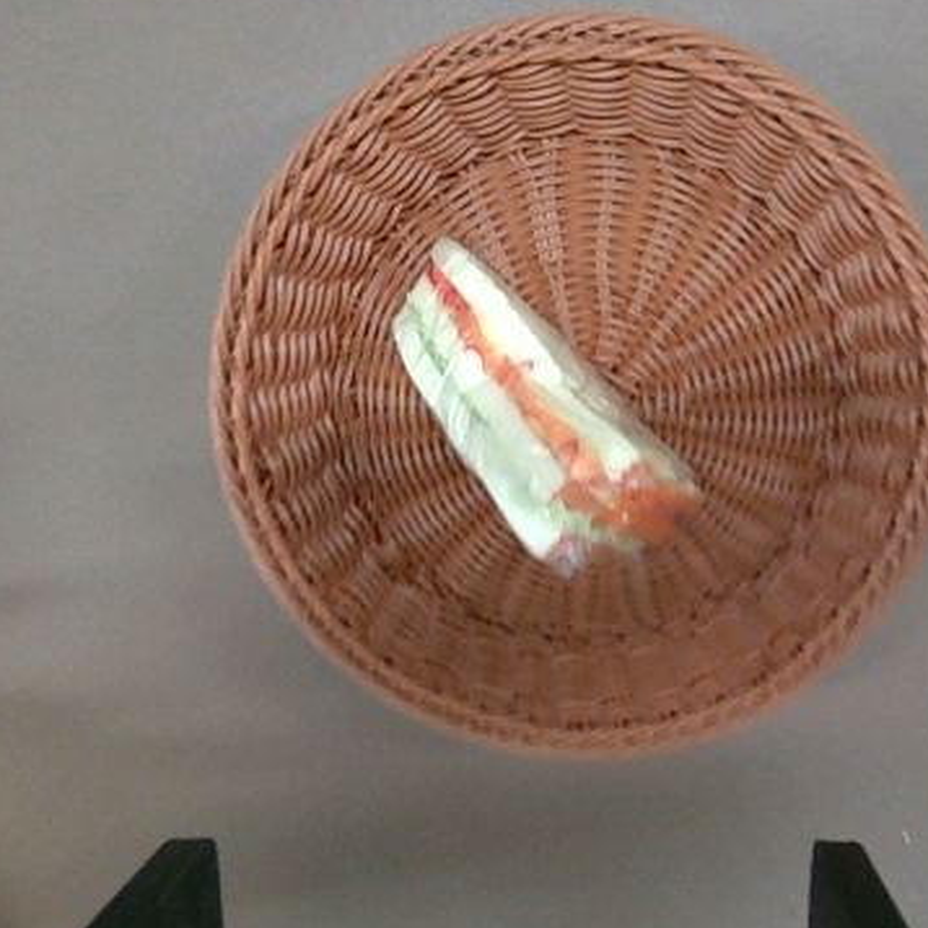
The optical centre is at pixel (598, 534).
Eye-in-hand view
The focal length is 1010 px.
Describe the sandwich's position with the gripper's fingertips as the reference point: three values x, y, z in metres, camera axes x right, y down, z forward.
(-0.009, -0.094, 0.180)
